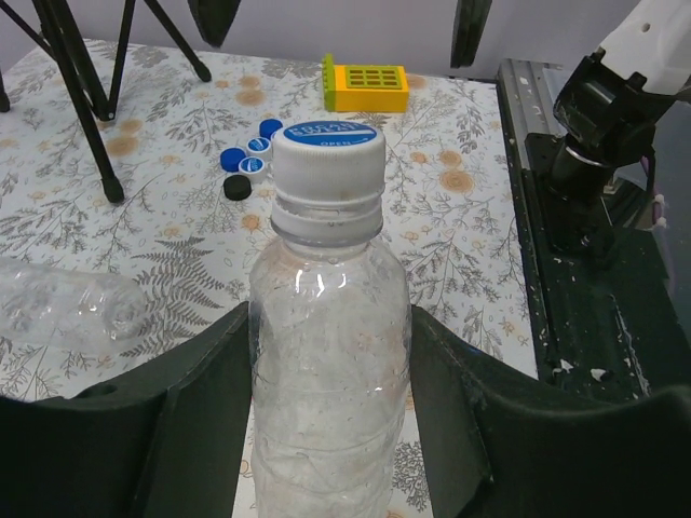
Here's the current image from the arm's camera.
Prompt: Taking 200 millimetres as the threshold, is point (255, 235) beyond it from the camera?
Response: yes

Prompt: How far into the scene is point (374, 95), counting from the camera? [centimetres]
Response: 55.4 centimetres

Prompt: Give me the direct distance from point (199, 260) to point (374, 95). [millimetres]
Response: 319 millimetres

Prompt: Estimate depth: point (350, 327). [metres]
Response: 0.118 metres

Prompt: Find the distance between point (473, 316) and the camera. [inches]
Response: 15.1 inches

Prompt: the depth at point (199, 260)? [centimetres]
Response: 41.0 centimetres

